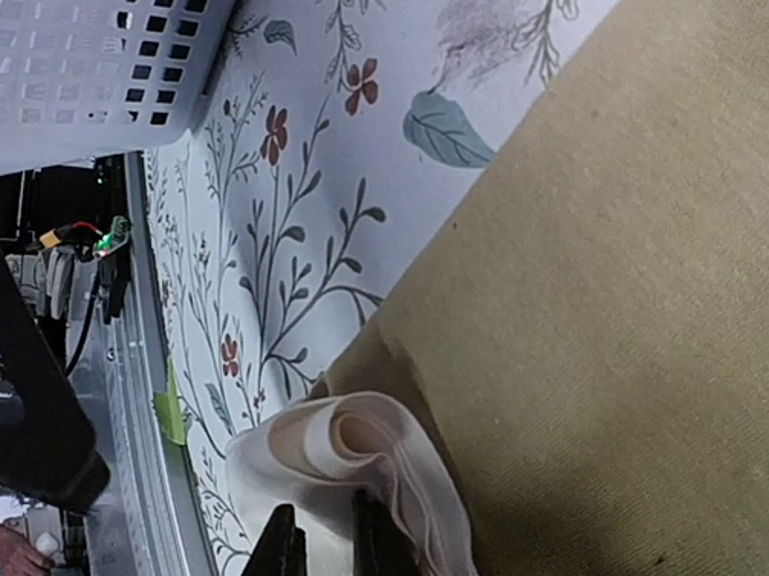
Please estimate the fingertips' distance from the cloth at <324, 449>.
2.1 cm.
